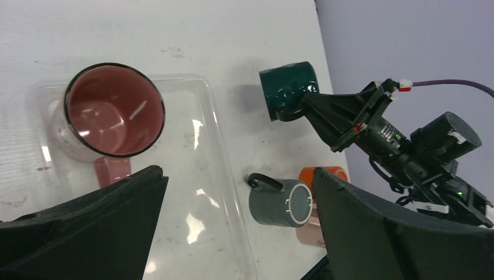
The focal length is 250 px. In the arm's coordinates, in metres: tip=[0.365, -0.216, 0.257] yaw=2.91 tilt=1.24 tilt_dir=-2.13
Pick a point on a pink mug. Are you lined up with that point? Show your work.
Pink mug: pixel (107, 125)
Spot straight below the gripper: (113, 185)
Error right in the image ≈ -0.019 m
Error up in the image ≈ 0.075 m
Image right, in the arm's axes = (cos(yaw), sin(yaw)) = (cos(2.91), sin(2.91)) = (-0.973, 0.230)
Image up, in the arm's axes = (-sin(yaw), cos(yaw)) = (-0.230, -0.973)
Move = error right × image right + error up × image up = -0.019 × (-0.973, 0.230) + 0.075 × (-0.230, -0.973) = (0.001, -0.077) m
New position = tip + move = (0.365, -0.216) + (0.001, -0.077) = (0.366, -0.293) m
Length of the move = √(0.001² + (-0.077)²) = 0.077 m
Lined up (within 0.02 m)? 0.077 ≥ 0.02, so no
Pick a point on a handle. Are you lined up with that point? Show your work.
Handle: pixel (256, 177)
Spot straight below the gripper: (113, 185)
Error right in the image ≈ 0.222 m
Error up in the image ≈ 0.023 m
Image right, in the arm's axes = (cos(yaw), sin(yaw)) = (cos(2.91), sin(2.91)) = (-0.973, 0.230)
Image up, in the arm's axes = (-sin(yaw), cos(yaw)) = (-0.230, -0.973)
Move = error right × image right + error up × image up = 0.222 × (-0.973, 0.230) + 0.023 × (-0.230, -0.973) = (-0.221, 0.029) m
New position = tip + move = (0.365, -0.216) + (-0.221, 0.029) = (0.144, -0.187) m
Length of the move = √((-0.221)² + 0.029²) = 0.223 m
Lined up (within 0.02 m)? 0.223 ≥ 0.02, so no
